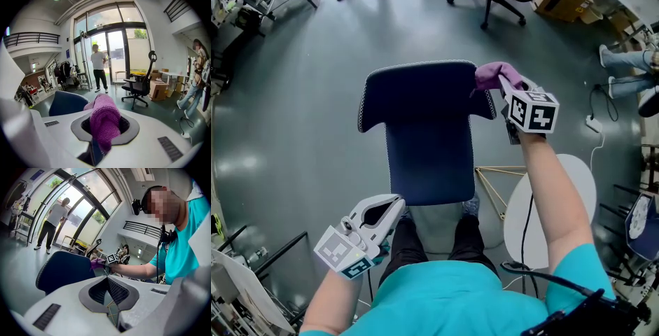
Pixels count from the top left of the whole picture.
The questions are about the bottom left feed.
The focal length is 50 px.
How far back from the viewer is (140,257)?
5.04 metres

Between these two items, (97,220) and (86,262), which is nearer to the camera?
(86,262)

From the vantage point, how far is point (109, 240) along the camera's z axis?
311.5cm

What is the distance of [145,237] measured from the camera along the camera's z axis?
2260 mm

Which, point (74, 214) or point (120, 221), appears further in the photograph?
point (120, 221)

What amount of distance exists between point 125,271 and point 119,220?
134.31 inches

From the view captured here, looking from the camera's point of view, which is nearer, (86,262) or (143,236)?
(86,262)

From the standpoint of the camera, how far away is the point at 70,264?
0.29 metres

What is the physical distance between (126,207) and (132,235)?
2.17m

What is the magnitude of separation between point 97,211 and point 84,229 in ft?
3.74

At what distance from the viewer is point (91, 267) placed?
0.43 metres

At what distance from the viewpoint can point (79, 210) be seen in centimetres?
155.6

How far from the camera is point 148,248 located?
278.4cm

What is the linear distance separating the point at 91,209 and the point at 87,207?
237 mm

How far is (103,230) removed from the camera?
2552 mm

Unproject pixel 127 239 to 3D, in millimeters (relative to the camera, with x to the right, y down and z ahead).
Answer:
(1878, -996, 3969)

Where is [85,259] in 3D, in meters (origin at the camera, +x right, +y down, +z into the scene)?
(-0.169, 0.071, 0.399)
